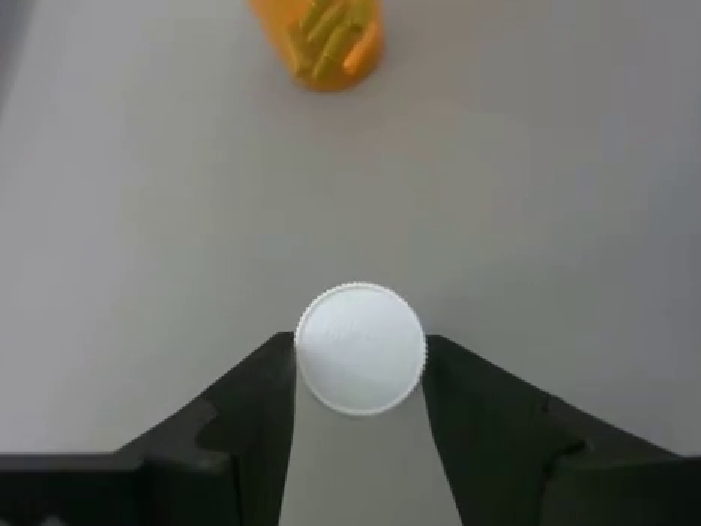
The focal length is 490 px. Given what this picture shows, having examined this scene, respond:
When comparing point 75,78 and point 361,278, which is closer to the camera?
point 361,278

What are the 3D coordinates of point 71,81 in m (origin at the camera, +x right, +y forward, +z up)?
(-0.111, 0.186, 0.072)

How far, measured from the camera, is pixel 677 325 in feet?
0.458

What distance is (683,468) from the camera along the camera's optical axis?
0.042m

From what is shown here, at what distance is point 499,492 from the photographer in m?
0.073

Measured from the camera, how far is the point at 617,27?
158mm

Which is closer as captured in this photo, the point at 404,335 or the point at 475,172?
the point at 404,335

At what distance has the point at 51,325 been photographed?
16.8 cm

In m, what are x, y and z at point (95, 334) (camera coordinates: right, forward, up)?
(-0.090, 0.165, -0.025)

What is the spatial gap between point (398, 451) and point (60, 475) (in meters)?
0.123

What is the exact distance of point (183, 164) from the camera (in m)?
0.172

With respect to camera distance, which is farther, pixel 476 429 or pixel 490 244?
pixel 490 244

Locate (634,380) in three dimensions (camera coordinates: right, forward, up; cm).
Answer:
(7.8, 13.9, -3.3)

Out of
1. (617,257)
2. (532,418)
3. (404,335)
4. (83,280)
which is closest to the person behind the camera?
(532,418)

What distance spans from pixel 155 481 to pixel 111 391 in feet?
0.472

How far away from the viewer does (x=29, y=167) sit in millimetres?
182

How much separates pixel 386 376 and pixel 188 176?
0.115m

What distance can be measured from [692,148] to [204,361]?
16.2 centimetres

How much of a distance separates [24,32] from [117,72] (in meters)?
0.052

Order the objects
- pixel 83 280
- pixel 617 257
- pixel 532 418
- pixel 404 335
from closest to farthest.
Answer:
pixel 532 418, pixel 404 335, pixel 617 257, pixel 83 280

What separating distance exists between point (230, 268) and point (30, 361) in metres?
0.082

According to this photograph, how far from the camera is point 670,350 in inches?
5.46

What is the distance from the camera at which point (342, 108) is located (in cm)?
16.7
